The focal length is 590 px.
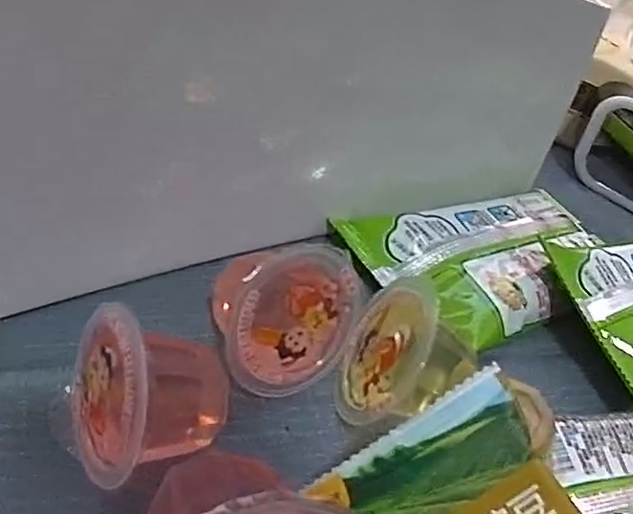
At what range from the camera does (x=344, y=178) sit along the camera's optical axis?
224 mm

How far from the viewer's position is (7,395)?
0.501 ft

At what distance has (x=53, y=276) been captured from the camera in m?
0.18

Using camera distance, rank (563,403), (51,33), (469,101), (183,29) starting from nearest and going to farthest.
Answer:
(51,33), (183,29), (563,403), (469,101)

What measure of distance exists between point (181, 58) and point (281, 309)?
76 mm

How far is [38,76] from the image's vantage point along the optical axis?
133 millimetres

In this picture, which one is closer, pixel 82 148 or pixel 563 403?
pixel 82 148

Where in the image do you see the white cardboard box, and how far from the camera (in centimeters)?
[231, 106], 17.5 centimeters

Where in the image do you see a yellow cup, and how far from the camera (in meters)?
(389,355), 0.166 meters

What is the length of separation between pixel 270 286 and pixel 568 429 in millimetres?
107

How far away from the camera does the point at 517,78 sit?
23.9 cm

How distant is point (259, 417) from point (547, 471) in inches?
3.35

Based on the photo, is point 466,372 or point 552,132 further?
point 552,132

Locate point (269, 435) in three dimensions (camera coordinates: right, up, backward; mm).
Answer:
(-13, -51, -165)

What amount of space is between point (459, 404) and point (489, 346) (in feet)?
0.24

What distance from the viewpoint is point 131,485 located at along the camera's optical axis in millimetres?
142

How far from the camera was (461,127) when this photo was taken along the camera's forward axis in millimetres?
241

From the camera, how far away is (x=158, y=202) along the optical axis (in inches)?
7.20

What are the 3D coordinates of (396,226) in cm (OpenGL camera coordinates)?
(3.3, 1.3, -23.9)
